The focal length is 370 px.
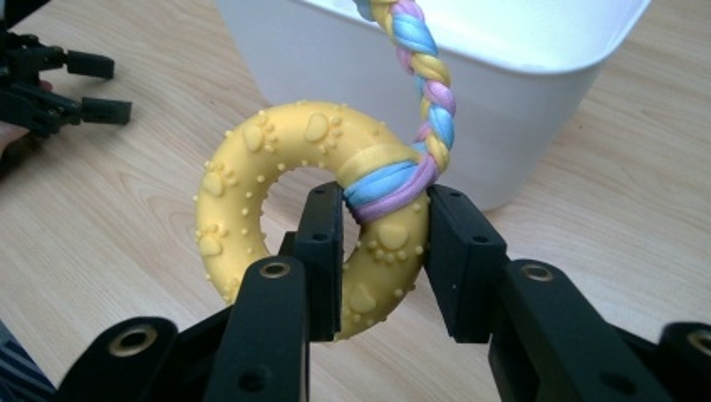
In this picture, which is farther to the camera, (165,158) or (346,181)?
(165,158)

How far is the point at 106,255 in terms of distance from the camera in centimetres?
29.5

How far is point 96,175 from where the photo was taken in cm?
33.6

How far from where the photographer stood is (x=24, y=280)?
0.965 ft

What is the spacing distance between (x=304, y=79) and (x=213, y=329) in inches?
8.23

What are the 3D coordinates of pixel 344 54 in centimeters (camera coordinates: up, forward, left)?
(7.8, 19.3, 0.5)

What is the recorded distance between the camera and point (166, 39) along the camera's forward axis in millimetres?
416

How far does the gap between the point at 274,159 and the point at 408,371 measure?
7.29 inches

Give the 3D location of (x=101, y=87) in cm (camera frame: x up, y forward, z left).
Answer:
(12.3, 39.3, 27.5)

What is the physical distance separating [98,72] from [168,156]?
0.147 metres

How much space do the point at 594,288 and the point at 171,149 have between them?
360mm

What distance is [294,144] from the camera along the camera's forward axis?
0.324ft

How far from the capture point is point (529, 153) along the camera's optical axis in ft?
0.633

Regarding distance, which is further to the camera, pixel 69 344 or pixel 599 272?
pixel 69 344

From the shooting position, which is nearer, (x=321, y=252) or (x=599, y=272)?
(x=321, y=252)

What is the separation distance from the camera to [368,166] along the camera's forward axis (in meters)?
0.095

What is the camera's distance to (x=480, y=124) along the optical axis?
176 mm

